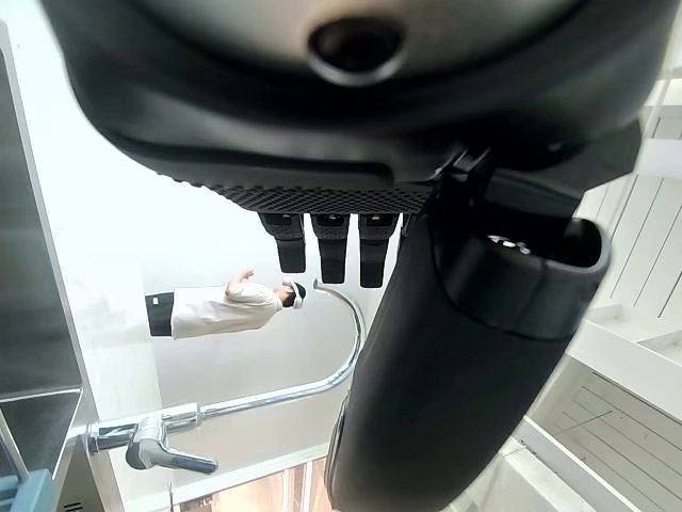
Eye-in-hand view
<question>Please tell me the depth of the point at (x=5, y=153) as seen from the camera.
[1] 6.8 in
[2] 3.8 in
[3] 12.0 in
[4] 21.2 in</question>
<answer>[3] 12.0 in</answer>
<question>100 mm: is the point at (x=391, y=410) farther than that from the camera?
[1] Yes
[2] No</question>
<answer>[2] No</answer>
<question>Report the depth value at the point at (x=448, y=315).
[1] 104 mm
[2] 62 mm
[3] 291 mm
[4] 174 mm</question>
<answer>[2] 62 mm</answer>
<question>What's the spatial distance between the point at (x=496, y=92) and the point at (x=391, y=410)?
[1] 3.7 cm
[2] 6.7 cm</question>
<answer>[2] 6.7 cm</answer>
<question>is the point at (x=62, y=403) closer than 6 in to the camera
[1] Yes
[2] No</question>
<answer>[2] No</answer>
